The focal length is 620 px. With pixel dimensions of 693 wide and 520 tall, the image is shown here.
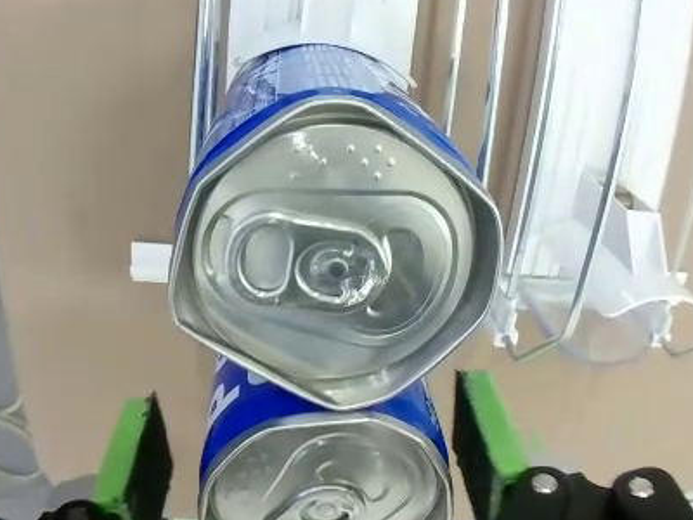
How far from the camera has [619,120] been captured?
23.0 centimetres

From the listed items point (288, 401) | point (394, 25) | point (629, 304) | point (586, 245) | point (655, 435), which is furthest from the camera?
point (655, 435)

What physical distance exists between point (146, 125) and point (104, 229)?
4.7 cm

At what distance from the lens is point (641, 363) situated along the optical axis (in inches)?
11.58

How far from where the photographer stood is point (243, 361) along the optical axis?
0.329ft

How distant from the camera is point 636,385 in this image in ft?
0.983

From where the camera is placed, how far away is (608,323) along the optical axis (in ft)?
0.921

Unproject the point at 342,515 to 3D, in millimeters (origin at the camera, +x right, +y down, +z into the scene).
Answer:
(0, 52, 121)

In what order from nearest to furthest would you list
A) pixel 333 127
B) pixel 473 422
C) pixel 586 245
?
1. pixel 333 127
2. pixel 473 422
3. pixel 586 245

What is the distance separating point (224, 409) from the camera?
0.119 m

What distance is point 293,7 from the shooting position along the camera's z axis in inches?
8.04

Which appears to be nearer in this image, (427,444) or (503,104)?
(427,444)

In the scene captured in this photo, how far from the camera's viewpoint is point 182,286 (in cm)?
9.5

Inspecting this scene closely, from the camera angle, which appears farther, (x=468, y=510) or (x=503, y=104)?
(x=468, y=510)

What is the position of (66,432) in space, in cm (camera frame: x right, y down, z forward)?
(-13.8, 8.8, 28.3)

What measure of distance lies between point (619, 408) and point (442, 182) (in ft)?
0.866

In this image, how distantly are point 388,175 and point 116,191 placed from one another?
17.2 centimetres

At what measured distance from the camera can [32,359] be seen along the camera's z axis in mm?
264

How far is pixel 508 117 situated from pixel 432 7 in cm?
5.1

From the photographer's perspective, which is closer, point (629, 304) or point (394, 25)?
point (629, 304)

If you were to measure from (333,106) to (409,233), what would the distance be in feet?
0.076

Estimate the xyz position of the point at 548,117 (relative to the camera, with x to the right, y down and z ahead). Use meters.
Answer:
(0.078, -0.054, 0.228)
